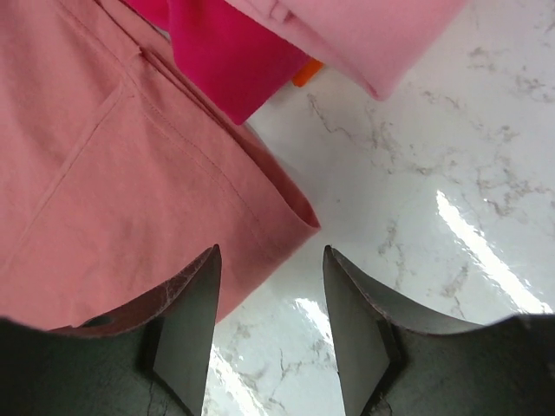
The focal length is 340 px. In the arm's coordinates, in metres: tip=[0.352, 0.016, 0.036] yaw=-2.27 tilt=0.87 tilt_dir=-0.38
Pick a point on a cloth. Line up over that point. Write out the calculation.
Cloth: at (126, 175)
Where the gripper would land: (285, 248)
Error right in the picture ≈ -0.100 m
Error up in the picture ≈ 0.038 m
Picture right, in the arm's axes = (cos(yaw), sin(yaw)) = (cos(-2.27), sin(-2.27)) = (-0.644, -0.765)
Picture up, in the arm's axes = (-sin(yaw), cos(yaw)) = (0.765, -0.644)
Move = error right * picture right + error up * picture up = -0.100 * (-0.644, -0.765) + 0.038 * (0.765, -0.644) = (0.093, 0.052) m
New position = tip + move = (0.352, 0.016) + (0.093, 0.052) = (0.445, 0.068) m
Length of the move = sqrt(0.093^2 + 0.052^2) = 0.107 m
Lined up before the move (within 0.02 m)? 0.107 >= 0.02, so no
